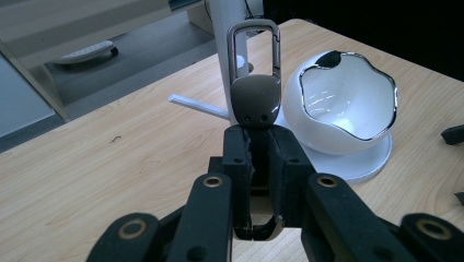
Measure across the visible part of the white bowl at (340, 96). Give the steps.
Real span ≈ 12.2 cm
Opposite edges: (339, 52), (339, 154)
Span in pixels = 154 - 52 = 102 px
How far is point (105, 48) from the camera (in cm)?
160.7
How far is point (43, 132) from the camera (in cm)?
129.7
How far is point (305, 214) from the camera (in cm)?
7.8
